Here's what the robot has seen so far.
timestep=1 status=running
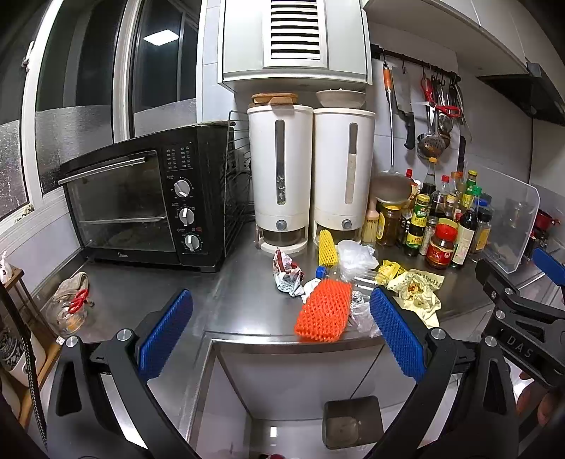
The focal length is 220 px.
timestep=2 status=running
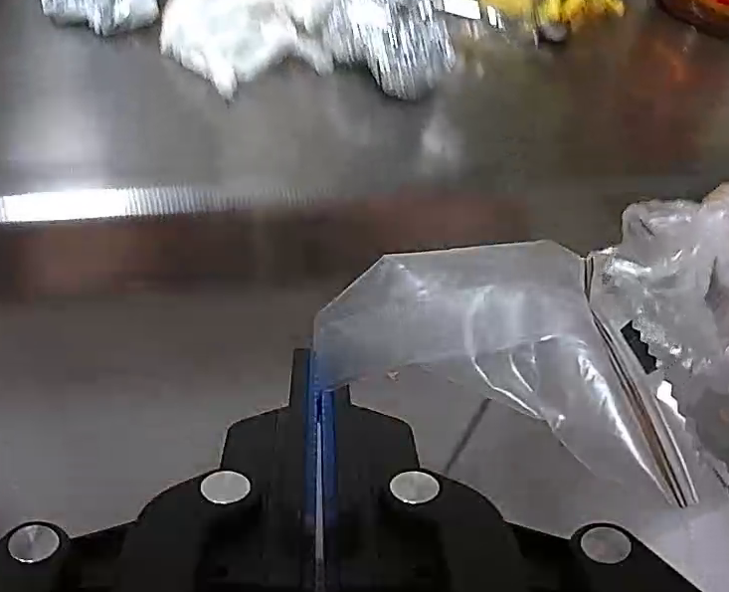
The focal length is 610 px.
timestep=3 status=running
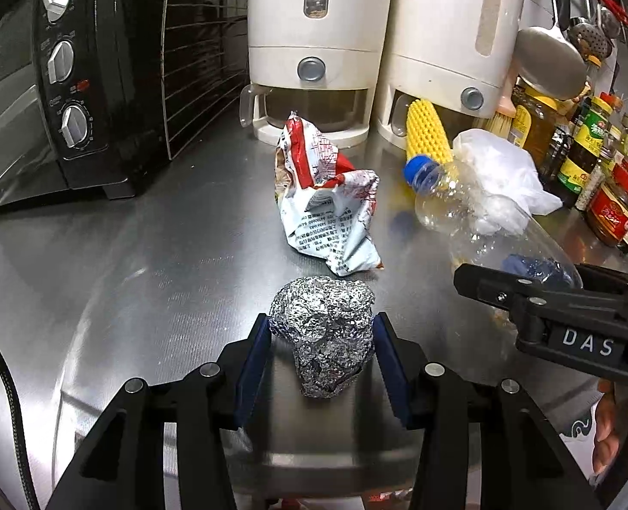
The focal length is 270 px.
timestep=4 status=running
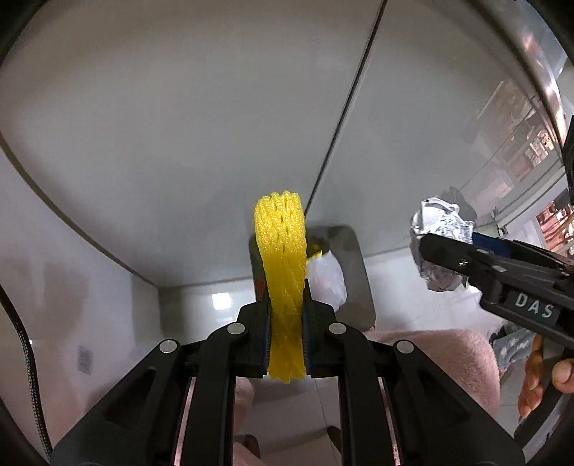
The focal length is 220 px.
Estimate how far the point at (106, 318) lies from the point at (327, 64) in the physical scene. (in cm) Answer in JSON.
{"value_cm": 47.5}
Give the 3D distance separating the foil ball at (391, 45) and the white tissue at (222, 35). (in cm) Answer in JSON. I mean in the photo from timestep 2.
{"value_cm": 6.8}
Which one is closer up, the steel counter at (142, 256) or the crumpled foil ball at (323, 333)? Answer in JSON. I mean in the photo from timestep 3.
{"value": "crumpled foil ball"}
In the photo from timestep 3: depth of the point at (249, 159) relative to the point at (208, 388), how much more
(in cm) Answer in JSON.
{"value_cm": 19.2}
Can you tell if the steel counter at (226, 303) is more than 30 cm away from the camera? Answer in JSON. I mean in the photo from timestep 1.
{"value": true}
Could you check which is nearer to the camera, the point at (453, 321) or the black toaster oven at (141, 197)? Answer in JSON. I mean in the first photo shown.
{"value": "point at (453, 321)"}
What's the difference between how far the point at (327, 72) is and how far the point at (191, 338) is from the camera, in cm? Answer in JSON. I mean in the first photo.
{"value_cm": 14.5}
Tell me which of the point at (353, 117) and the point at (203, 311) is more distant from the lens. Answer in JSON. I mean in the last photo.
{"value": "point at (203, 311)"}
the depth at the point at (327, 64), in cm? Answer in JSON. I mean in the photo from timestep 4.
{"value_cm": 13.4}
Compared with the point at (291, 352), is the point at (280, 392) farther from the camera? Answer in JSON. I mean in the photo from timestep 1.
{"value": true}
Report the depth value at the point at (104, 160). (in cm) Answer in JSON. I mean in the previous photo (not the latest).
{"value_cm": 17.1}
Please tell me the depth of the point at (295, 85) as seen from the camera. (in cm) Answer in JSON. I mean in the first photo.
{"value_cm": 57.8}
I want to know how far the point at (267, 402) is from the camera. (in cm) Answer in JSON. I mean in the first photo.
{"value_cm": 55.5}
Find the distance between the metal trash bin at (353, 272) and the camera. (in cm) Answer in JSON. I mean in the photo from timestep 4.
{"value_cm": 39.0}
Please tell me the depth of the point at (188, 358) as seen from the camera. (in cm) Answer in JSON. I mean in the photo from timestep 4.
{"value_cm": 6.4}
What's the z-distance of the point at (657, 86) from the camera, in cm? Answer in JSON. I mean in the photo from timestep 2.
{"value_cm": 29.1}
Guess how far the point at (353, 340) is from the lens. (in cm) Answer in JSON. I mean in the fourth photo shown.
{"value_cm": 7.0}
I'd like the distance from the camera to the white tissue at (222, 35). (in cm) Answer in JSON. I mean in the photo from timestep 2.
{"value_cm": 22.2}
